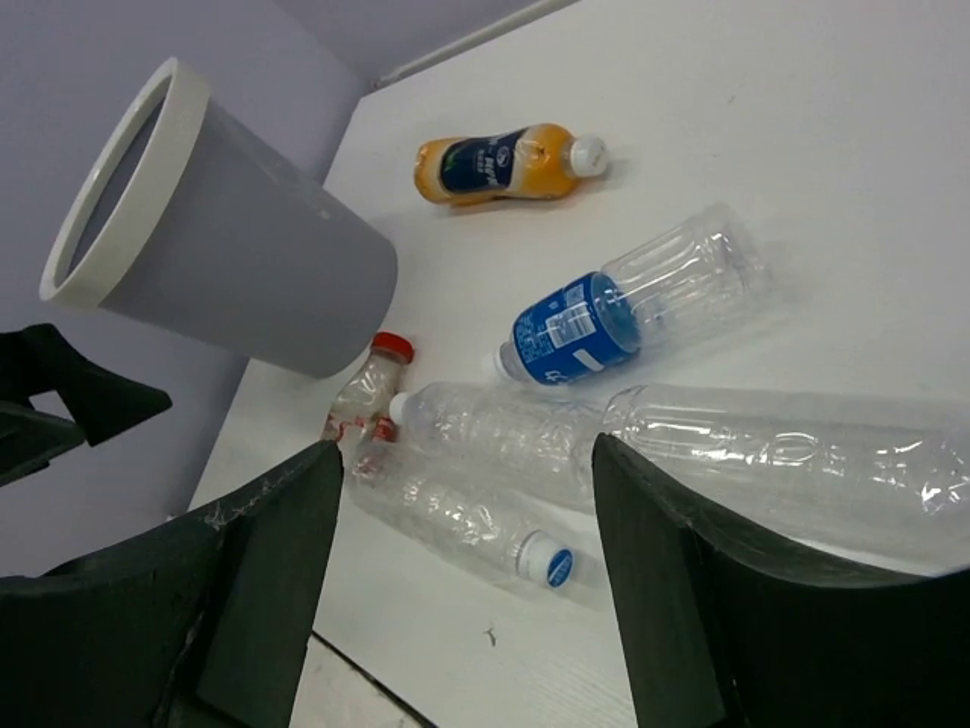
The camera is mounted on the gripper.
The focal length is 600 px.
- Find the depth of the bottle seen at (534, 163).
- The bottle seen at (534, 163) sits about 503 mm away.
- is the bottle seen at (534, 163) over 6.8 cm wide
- no
